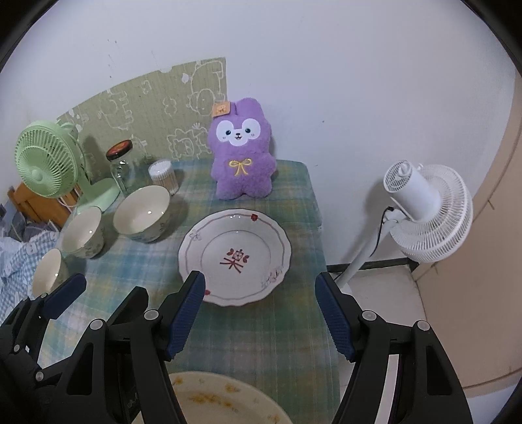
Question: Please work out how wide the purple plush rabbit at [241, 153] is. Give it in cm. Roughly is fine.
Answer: 12 centimeters

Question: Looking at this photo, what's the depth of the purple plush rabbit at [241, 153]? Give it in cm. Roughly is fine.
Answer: 37 centimeters

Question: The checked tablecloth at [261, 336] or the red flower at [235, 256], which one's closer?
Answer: The checked tablecloth

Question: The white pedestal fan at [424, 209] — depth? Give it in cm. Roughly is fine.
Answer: 37 centimeters

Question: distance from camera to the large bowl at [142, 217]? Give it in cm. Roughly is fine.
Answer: 36 centimeters

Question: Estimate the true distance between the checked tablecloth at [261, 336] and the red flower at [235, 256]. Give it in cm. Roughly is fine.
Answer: 14 centimeters

